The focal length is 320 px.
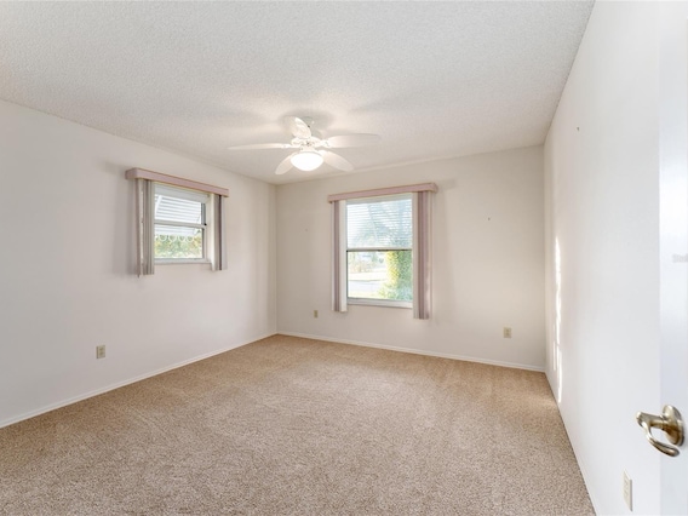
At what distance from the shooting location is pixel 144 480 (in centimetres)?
175

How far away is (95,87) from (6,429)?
254 cm

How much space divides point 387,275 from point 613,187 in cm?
316

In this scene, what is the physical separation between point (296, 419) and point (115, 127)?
9.91 ft

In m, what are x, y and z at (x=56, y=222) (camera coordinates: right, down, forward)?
(-2.43, -0.30, 2.62)

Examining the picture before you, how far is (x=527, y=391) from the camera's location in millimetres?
3010

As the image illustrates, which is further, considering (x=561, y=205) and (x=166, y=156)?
(x=166, y=156)

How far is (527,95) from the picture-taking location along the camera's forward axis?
2.47 m

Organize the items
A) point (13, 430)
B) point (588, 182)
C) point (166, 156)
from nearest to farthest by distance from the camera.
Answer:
point (588, 182) → point (13, 430) → point (166, 156)

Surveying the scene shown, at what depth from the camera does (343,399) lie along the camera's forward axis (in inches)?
111

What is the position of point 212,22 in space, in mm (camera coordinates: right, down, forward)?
(-676, -1207, 1629)

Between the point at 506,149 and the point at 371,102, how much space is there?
2014 mm

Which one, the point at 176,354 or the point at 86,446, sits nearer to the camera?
the point at 86,446

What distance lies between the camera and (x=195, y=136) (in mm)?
3117

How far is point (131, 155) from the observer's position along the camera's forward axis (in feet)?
10.5

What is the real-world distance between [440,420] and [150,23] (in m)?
3.09

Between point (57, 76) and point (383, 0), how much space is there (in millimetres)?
2161

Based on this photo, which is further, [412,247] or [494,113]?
[412,247]

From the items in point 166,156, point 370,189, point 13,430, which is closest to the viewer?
point 13,430

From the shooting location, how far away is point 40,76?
2.06 metres

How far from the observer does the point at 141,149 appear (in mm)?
3279

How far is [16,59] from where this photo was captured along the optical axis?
1872mm

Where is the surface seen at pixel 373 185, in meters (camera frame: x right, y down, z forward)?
(0.39, -0.98, 4.44)
